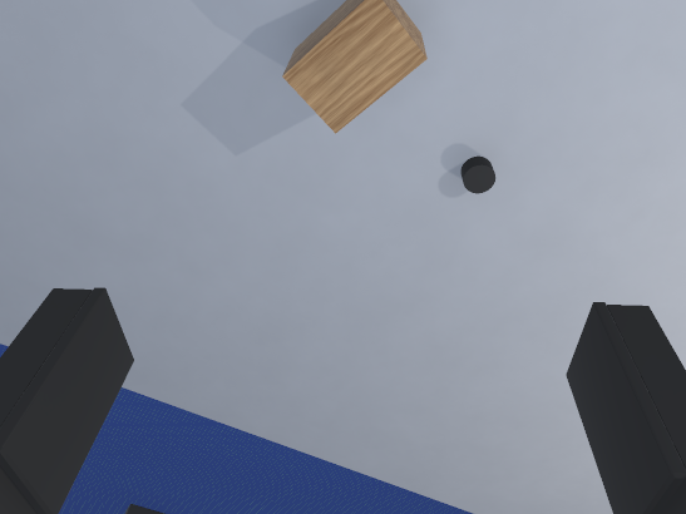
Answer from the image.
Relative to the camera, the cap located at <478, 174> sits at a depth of 18 inches.
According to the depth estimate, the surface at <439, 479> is 32 inches from the camera.
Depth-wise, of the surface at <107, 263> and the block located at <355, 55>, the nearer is the block located at <355, 55>.
